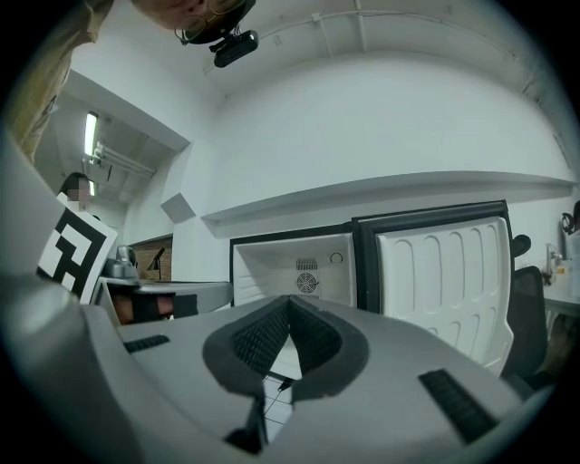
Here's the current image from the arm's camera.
point (243, 277) camera distance ... 0.451 m
depth to point (244, 277) ... 0.453 m
line length point (243, 277) to point (411, 294) ... 0.468 m
point (170, 171) camera range ... 0.912 m
point (268, 164) observed depth ... 0.712 m
estimated depth of point (343, 234) ... 0.296 m
camera-to-point (217, 258) distance ... 0.933 m
